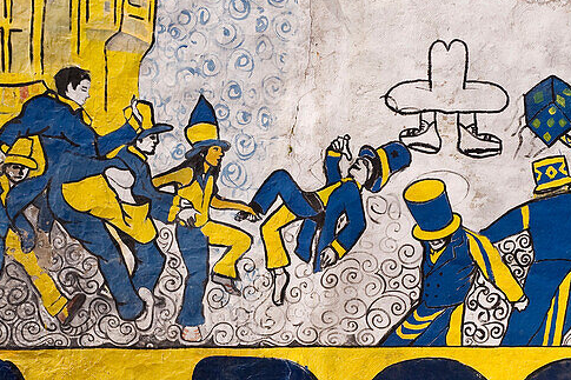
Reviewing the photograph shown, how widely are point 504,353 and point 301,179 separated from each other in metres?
2.07

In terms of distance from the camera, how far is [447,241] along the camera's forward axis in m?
9.22

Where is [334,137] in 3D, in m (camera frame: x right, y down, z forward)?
(0.39, -0.41, 9.35)

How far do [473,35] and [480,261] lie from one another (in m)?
1.78

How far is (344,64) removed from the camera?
31.0 ft

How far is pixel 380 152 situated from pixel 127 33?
2.21m

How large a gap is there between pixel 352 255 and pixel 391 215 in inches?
17.1

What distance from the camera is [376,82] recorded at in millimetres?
9427

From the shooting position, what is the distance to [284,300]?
9.17 m

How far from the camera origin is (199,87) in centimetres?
941

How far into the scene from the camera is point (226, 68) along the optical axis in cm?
944

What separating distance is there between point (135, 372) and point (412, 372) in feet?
7.02

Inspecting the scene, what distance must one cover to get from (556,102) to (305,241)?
2.24 meters

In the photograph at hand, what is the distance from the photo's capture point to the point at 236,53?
31.0 feet

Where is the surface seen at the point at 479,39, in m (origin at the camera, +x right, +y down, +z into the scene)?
(1.53, -1.18, 9.44)

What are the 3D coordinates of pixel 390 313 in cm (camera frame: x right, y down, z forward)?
(81, 96, 914)

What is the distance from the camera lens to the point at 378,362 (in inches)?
357

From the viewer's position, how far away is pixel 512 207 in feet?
30.4
